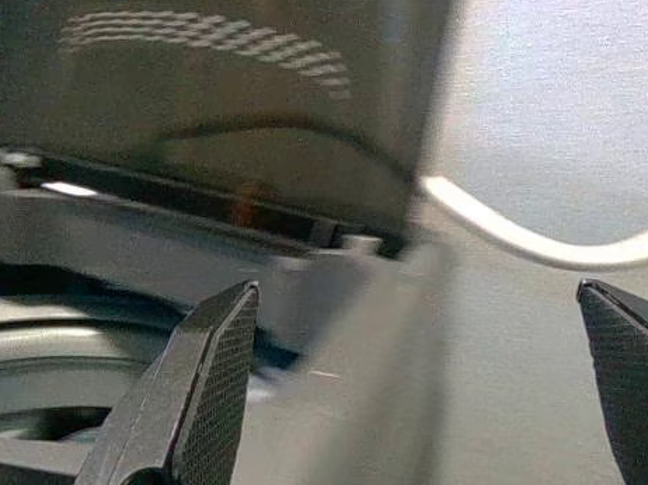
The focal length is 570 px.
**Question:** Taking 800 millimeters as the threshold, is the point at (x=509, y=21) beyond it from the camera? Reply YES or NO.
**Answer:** NO

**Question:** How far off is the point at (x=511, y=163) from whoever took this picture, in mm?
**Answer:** 542

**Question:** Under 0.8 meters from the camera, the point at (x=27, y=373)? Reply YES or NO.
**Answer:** YES

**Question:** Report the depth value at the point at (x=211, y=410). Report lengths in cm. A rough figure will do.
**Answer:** 8

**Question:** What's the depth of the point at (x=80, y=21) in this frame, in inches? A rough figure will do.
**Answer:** 20

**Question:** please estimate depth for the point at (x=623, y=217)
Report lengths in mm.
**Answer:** 512

